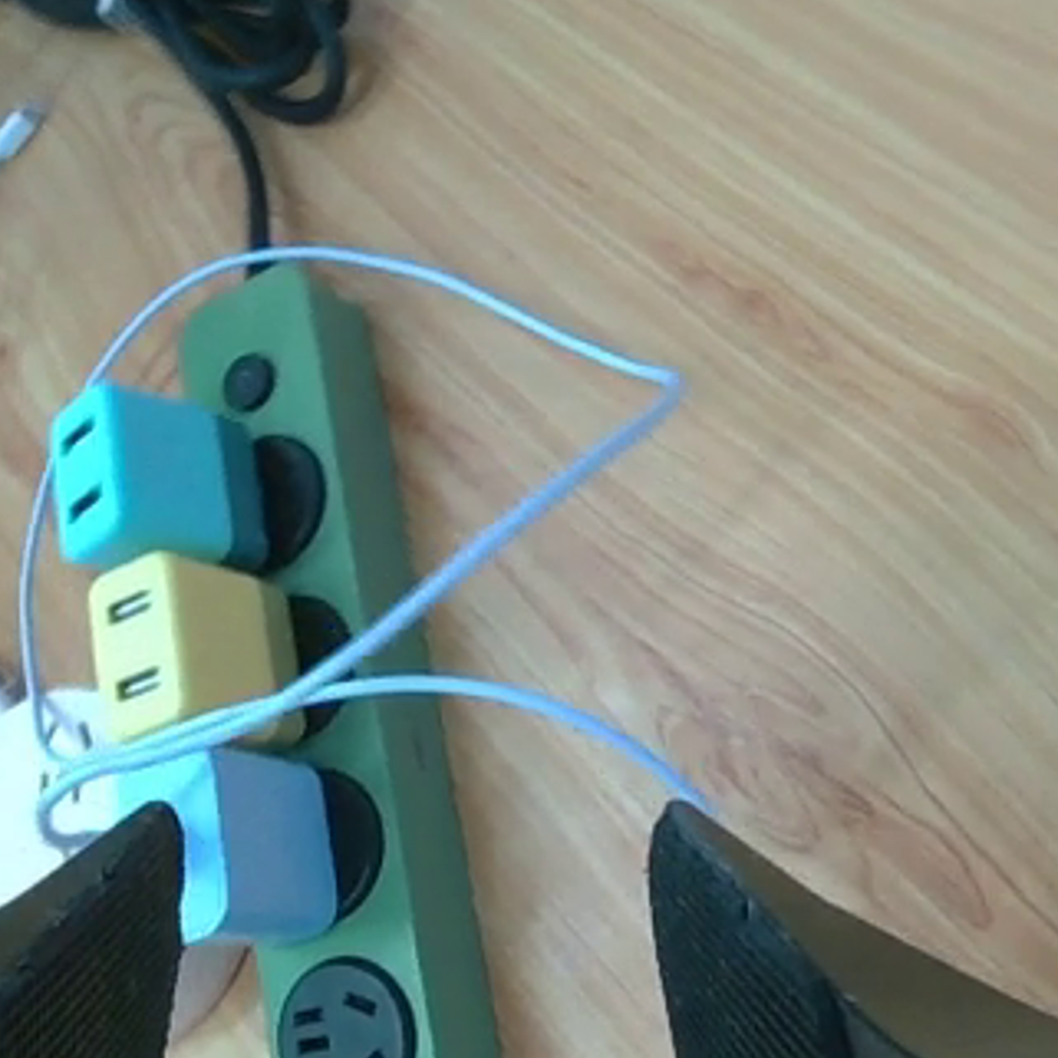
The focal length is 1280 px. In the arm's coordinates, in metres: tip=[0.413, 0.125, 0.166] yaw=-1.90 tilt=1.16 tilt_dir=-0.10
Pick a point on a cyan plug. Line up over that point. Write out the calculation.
Cyan plug: at (153, 469)
Where the gripper would land: (751, 913)
Offset right in the picture ≈ -0.114 m
Offset up in the picture ≈ 0.101 m
Picture right, in the arm's axes = (cos(yaw), sin(yaw)) = (cos(-1.90), sin(-1.90)) = (-0.323, -0.946)
Picture up, in the arm's axes = (-sin(yaw), cos(yaw)) = (0.946, -0.323)
Move = offset right * picture right + offset up * picture up = -0.114 * (-0.323, -0.946) + 0.101 * (0.946, -0.323) = (0.132, 0.075) m
Goal = tip + move = (0.413, 0.125) + (0.132, 0.075) = (0.545, 0.200) m
Length of the move = sqrt(0.132^2 + 0.075^2) = 0.152 m
Lined up before the move (within 0.02 m)? 0.152 >= 0.02, so no
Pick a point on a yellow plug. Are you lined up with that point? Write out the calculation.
Yellow plug: at (189, 634)
Where the gripper would land: (751, 913)
Offset right in the picture ≈ -0.099 m
Offset up in the picture ≈ 0.059 m
Picture right, in the arm's axes = (cos(yaw), sin(yaw)) = (cos(-1.90), sin(-1.90)) = (-0.323, -0.946)
Picture up, in the arm's axes = (-sin(yaw), cos(yaw)) = (0.946, -0.323)
Move = offset right * picture right + offset up * picture up = -0.099 * (-0.323, -0.946) + 0.059 * (0.946, -0.323) = (0.088, 0.075) m
Goal = tip + move = (0.413, 0.125) + (0.088, 0.075) = (0.501, 0.200) m
Length of the move = sqrt(0.088^2 + 0.075^2) = 0.116 m
Lined up (within 0.02 m)? 0.116 >= 0.02, so no
